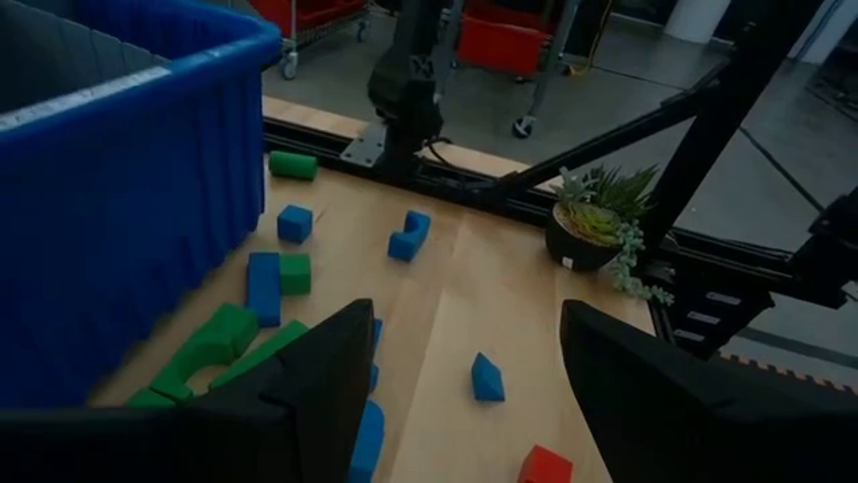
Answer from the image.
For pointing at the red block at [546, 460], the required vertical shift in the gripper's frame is down.
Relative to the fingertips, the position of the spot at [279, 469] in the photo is lower.
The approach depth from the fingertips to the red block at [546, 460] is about 0.151 m.
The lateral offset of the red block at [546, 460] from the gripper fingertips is 0.074 m to the right.
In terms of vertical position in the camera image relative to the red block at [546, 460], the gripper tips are further up.
